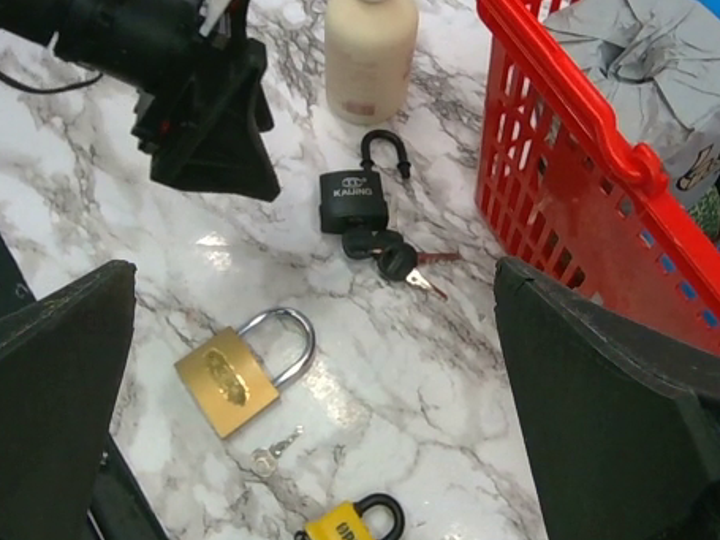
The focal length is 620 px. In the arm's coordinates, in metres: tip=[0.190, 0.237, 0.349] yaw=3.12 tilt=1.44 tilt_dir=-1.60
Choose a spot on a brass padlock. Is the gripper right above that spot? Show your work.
Brass padlock: pixel (223, 374)
Spot straight below the gripper: (320, 473)
Offset right in the picture ≈ -0.070 m
Offset up in the picture ≈ 0.064 m
Picture right, in the arm's axes = (cos(yaw), sin(yaw)) = (cos(3.12), sin(3.12)) = (-1.000, 0.022)
Picture up, in the arm's axes = (-sin(yaw), cos(yaw)) = (-0.022, -1.000)
Move = offset right * picture right + offset up * picture up = -0.070 * (-1.000, 0.022) + 0.064 * (-0.022, -1.000) = (0.069, -0.066) m
New position = tip + move = (0.190, 0.237) + (0.069, -0.066) = (0.259, 0.171) m
Length of the move = sqrt(0.069^2 + (-0.066)^2) = 0.095 m
Lined up (within 0.02 m)? 0.095 >= 0.02, so no
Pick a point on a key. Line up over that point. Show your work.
Key: pixel (265, 460)
Spot straight below the gripper: (320, 473)
Offset right in the picture ≈ -0.039 m
Offset up in the picture ≈ 0.008 m
Picture right, in the arm's axes = (cos(yaw), sin(yaw)) = (cos(3.12), sin(3.12)) = (-1.000, 0.022)
Picture up, in the arm's axes = (-sin(yaw), cos(yaw)) = (-0.022, -1.000)
Move = offset right * picture right + offset up * picture up = -0.039 * (-1.000, 0.022) + 0.008 * (-0.022, -1.000) = (0.039, -0.009) m
New position = tip + move = (0.190, 0.237) + (0.039, -0.009) = (0.229, 0.228) m
Length of the move = sqrt(0.039^2 + (-0.009)^2) = 0.040 m
Lined up to begin with (within 0.02 m)? 0.040 >= 0.02, so no
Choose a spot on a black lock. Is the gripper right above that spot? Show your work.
Black lock: pixel (353, 200)
Spot straight below the gripper: (320, 473)
Offset right in the picture ≈ 0.026 m
Offset up in the picture ≈ 0.202 m
Picture right, in the arm's axes = (cos(yaw), sin(yaw)) = (cos(3.12), sin(3.12)) = (-1.000, 0.022)
Picture up, in the arm's axes = (-sin(yaw), cos(yaw)) = (-0.022, -1.000)
Move = offset right * picture right + offset up * picture up = 0.026 * (-1.000, 0.022) + 0.202 * (-0.022, -1.000) = (-0.030, -0.201) m
New position = tip + move = (0.190, 0.237) + (-0.030, -0.201) = (0.160, 0.036) m
Length of the move = sqrt((-0.030)^2 + (-0.201)^2) = 0.203 m
Lined up (within 0.02 m)? 0.203 >= 0.02, so no
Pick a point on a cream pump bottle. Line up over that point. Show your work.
Cream pump bottle: pixel (371, 18)
Spot straight below the gripper: (320, 473)
Offset right in the picture ≈ 0.038 m
Offset up in the picture ≈ 0.308 m
Picture right, in the arm's axes = (cos(yaw), sin(yaw)) = (cos(3.12), sin(3.12)) = (-1.000, 0.022)
Picture up, in the arm's axes = (-sin(yaw), cos(yaw)) = (-0.022, -1.000)
Move = offset right * picture right + offset up * picture up = 0.038 * (-1.000, 0.022) + 0.308 * (-0.022, -1.000) = (-0.045, -0.307) m
New position = tip + move = (0.190, 0.237) + (-0.045, -0.307) = (0.145, -0.070) m
Length of the move = sqrt((-0.045)^2 + (-0.307)^2) = 0.310 m
Lined up to begin with (within 0.02 m)? 0.310 >= 0.02, so no
